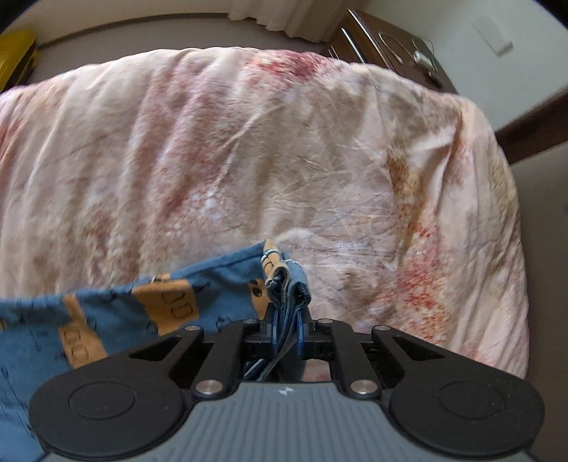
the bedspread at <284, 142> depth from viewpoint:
23 cm
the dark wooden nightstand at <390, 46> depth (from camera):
57 cm
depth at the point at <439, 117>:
33 cm
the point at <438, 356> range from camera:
7 cm
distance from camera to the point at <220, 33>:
97 cm
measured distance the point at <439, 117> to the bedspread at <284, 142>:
28 cm
